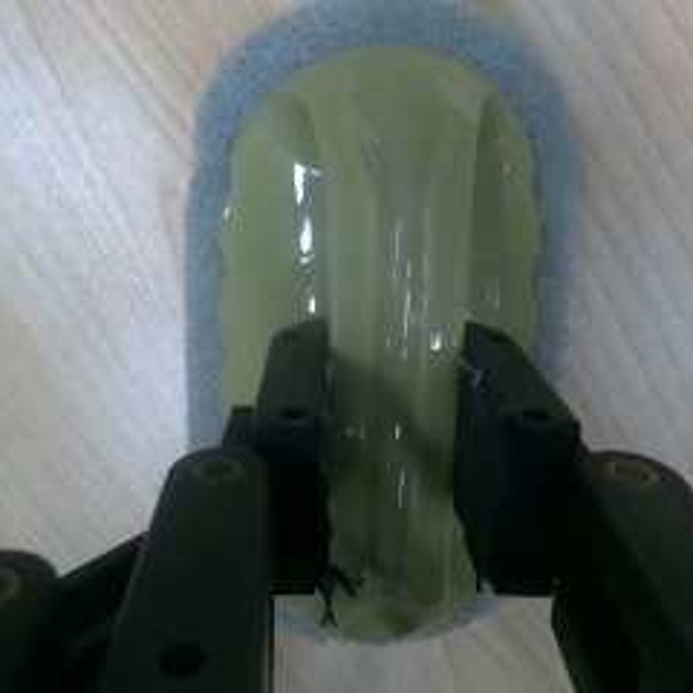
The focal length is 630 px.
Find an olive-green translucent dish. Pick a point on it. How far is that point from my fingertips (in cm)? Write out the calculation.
Where the fingertips would meet: at (374, 382), depth ≈ 11.2 cm
Olive-green translucent dish: at (379, 223), depth ≈ 9.0 cm
Forward = object depth − fingertip depth = 9.0 − 11.2 = -2.2 cm
Right of the fingertips ≈ -0.1 cm
Down from the fingertips ≈ -2.4 cm
Straight-line distance = √(forward² + right² + down²) = √((-2.2)² + (-0.1)² + (-2.4)²) = 3.3 cm
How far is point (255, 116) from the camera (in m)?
0.100
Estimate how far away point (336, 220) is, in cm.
9.1
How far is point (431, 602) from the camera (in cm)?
9.4
